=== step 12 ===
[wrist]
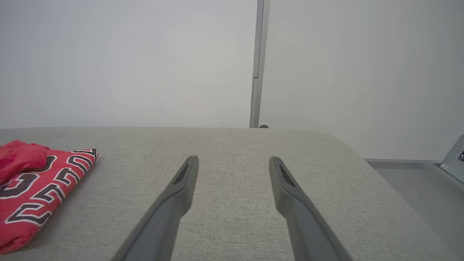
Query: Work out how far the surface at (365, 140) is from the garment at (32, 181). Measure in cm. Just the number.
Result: 97.0
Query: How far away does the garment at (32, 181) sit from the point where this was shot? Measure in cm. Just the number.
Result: 20.6
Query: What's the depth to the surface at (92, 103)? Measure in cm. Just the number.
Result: 61.2
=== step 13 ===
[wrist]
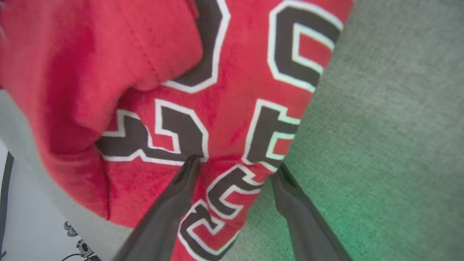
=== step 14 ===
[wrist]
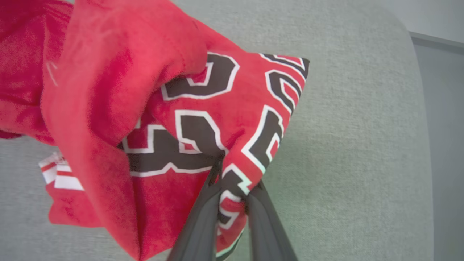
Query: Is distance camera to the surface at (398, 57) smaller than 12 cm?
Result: no
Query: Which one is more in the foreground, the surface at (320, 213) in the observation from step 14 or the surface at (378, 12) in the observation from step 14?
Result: surface at (320, 213) in the observation from step 14
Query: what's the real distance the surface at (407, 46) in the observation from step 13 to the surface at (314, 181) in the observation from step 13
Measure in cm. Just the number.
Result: 6.7
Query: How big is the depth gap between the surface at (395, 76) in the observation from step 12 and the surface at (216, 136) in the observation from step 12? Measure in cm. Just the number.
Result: 22.2
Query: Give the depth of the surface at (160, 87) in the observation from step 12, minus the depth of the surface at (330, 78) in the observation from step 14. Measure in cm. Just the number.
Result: 41.6
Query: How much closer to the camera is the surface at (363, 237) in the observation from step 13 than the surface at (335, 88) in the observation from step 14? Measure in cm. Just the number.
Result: 9.6
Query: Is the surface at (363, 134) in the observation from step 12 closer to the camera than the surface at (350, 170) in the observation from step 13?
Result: no
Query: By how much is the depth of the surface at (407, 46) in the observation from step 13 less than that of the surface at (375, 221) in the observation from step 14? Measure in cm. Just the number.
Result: 8.4
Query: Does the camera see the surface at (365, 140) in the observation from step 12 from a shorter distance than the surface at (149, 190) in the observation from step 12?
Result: no
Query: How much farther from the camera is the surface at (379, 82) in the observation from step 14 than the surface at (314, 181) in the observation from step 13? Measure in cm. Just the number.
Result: 9.9
